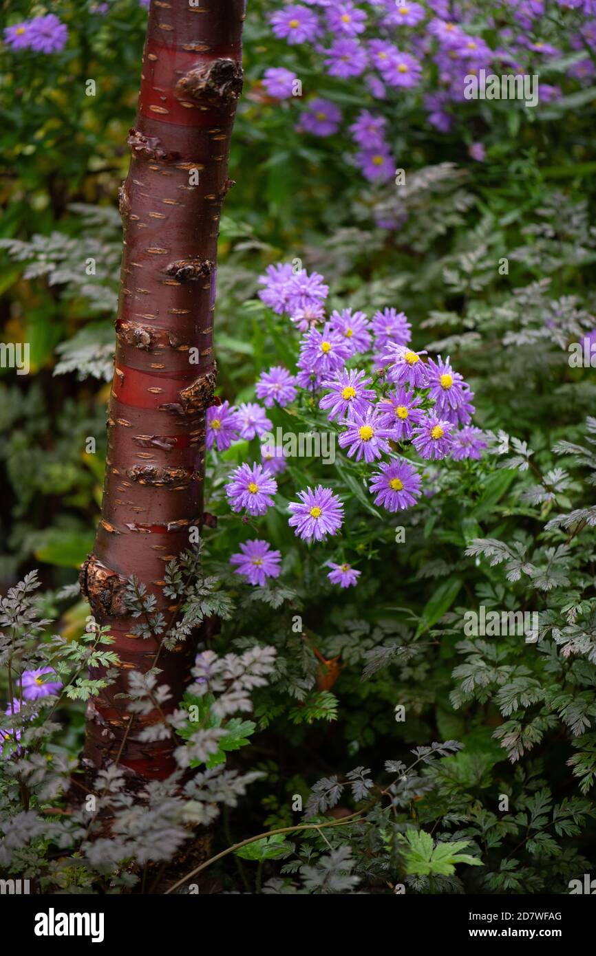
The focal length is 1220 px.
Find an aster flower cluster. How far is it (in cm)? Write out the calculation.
Pixel: (356, 404)
Edges: (259, 584), (396, 309)
Apparent size = sqrt((396 - 259)^2 + (584 - 309)^2) = 307 px
Actual size: about 22.6 cm
Distance = focal length * actual size / apparent size = 1220 * 22.6 / 307 = 89.8 cm
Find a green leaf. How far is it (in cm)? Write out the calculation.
Pixel: (433, 855)
Edges: (404, 850), (483, 863)
Apparent size = sqrt((483 - 404)^2 + (863 - 850)^2) = 80 px
Actual size: about 5.3 cm
Distance = focal length * actual size / apparent size = 1220 * 5.3 / 80 = 80.8 cm
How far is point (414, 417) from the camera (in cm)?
86.4
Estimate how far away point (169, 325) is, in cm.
85.5
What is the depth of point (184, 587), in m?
0.89
